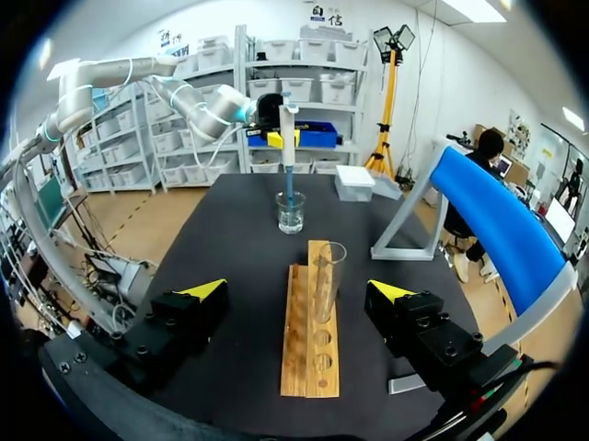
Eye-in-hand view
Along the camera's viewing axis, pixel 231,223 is 0.48 m out.
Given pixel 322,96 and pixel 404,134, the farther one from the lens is pixel 404,134.
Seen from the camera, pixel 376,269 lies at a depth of 0.37 m.
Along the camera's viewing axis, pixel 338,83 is 1.38 m out.
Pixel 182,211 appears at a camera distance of 1.79 m.
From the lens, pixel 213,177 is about 1.95 m away.
